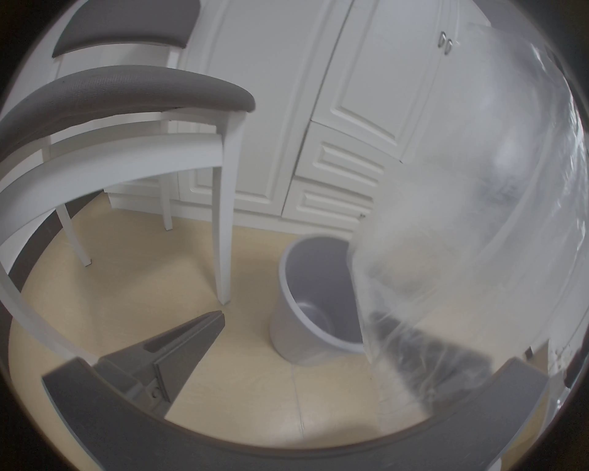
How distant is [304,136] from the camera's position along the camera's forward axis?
447mm

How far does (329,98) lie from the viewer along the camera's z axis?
0.377 m

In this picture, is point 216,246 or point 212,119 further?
point 216,246

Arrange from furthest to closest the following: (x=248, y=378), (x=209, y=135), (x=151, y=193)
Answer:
(x=151, y=193)
(x=248, y=378)
(x=209, y=135)

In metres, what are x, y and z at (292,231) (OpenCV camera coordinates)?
(-0.007, -0.024, 0.704)

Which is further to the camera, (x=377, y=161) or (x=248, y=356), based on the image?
(x=377, y=161)

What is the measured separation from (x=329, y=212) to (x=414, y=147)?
0.463m

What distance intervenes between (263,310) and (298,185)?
1.402 ft

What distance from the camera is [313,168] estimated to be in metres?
0.510

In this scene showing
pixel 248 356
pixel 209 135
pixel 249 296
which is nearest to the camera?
pixel 209 135

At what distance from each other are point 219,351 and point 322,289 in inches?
11.55

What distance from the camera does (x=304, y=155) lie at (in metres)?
0.481

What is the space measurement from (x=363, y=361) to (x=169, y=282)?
0.581 metres

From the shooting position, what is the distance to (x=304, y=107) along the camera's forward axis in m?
0.390

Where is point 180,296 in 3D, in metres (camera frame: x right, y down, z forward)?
(-0.299, 0.158, 0.350)

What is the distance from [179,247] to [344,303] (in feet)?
1.755

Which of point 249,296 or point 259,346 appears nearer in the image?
point 259,346

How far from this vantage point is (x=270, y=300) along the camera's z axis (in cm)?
43.1

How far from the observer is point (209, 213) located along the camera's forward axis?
0.582 meters

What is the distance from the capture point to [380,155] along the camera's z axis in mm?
498

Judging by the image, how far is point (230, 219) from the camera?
0.789 ft

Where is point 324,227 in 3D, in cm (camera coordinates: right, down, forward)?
(13.8, -4.0, 71.6)

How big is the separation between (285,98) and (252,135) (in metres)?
0.146
